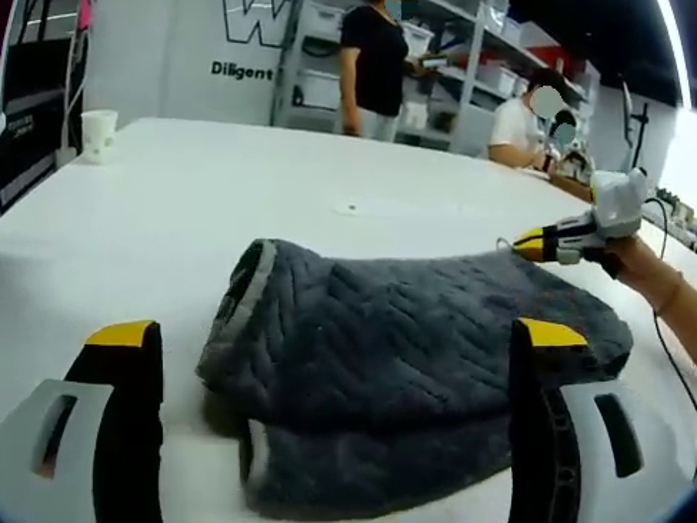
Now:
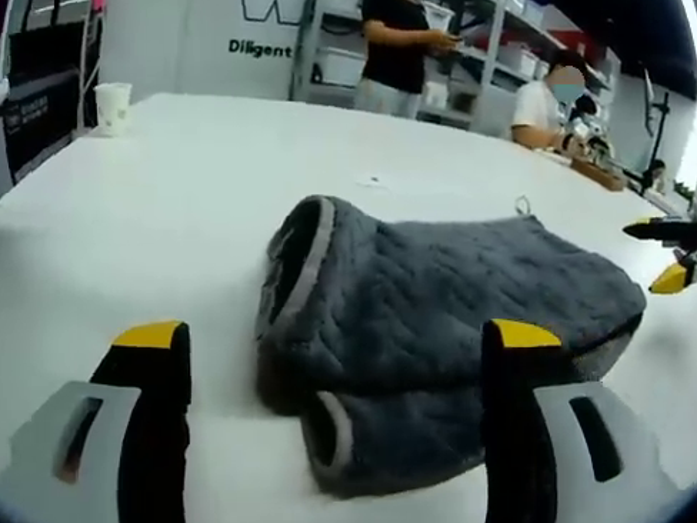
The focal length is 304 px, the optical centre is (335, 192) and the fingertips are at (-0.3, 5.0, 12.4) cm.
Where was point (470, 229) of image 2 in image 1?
[447, 265]
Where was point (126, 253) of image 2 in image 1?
[113, 280]
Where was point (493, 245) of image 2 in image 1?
[468, 282]
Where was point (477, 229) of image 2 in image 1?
[455, 265]
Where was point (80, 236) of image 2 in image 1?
[70, 264]
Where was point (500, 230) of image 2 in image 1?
[480, 266]
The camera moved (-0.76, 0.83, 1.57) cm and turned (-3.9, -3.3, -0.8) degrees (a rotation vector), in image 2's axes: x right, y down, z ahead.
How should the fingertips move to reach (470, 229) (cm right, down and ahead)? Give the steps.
Match in image 1: (447, 265)
Lens distortion: too large to triangulate
Depth by eye ≈ 28.9 cm
Right of the camera ≈ 13.9 cm
Down from the camera ≈ 3.8 cm
Offset = (right, down, depth) - fingertips = (13.9, 3.8, 28.9) - (-0.3, 5.0, 12.4) = (14.2, -1.2, 16.5) cm
Would closing now pinch that exact spot? no
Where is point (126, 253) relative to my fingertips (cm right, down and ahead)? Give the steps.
Match in image 1: (113, 280)
Lens distortion: too large to triangulate
Depth by eye ≈ 19.0 cm
Right of the camera ≈ -16.1 cm
Down from the camera ≈ 4.7 cm
Offset = (right, down, depth) - fingertips = (-16.1, 4.7, 19.0) - (-0.3, 5.0, 12.4) = (-15.8, -0.3, 6.6) cm
Would closing now pinch that exact spot? no
